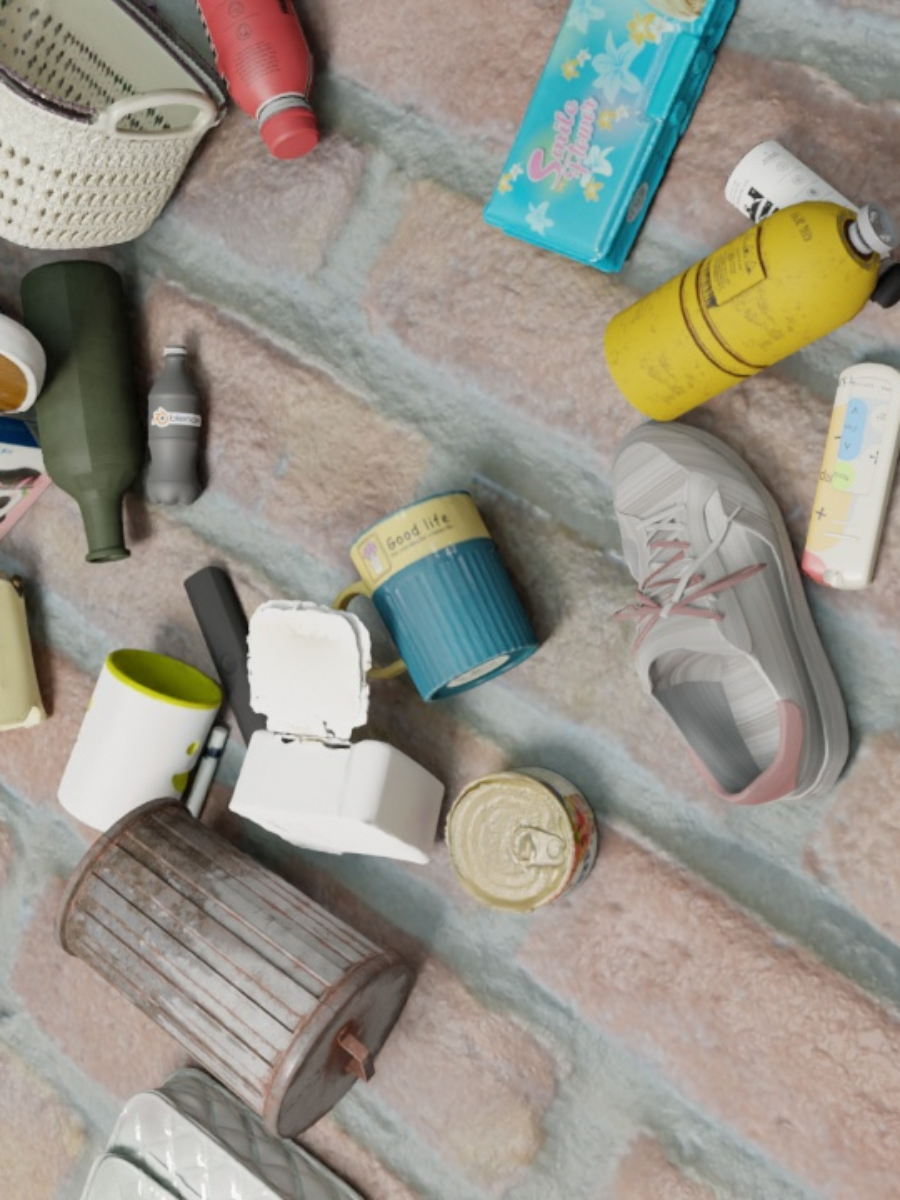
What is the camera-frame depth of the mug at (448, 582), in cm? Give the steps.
Edge pixels: (385, 517), (472, 689)
True size across the view ≈ 11.8 cm
Size in the image = √((472 − 385)² + (689 − 517)²) = 193 px
Focal length ≈ 1530 px
Distance from the camera = focal length × true size / size in the image = 1530 × 11.8 / 193 = 93.5 cm
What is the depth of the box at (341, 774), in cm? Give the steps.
Edge pixels: (336, 609), (336, 854)
True size across the view ≈ 14.9 cm
Size in the image = 854 − 609 = 245 px
Distance from the camera = focal length × true size / size in the image = 1530 × 14.9 / 245 = 93.0 cm
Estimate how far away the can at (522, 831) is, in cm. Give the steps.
Edge pixels: (444, 838), (599, 838)
True size across the view ≈ 9.4 cm
Size in the image = 599 − 444 = 155 px
Distance from the camera = focal length × true size / size in the image = 1530 × 9.4 / 155 = 92.8 cm
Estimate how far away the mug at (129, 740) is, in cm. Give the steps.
Edge pixels: (173, 657), (102, 832)
True size across the view ≈ 12.9 cm
Size in the image = √((173 − 102)² + (832 − 657)²) = 189 px
Distance from the camera = focal length × true size / size in the image = 1530 × 12.9 / 189 = 104.4 cm
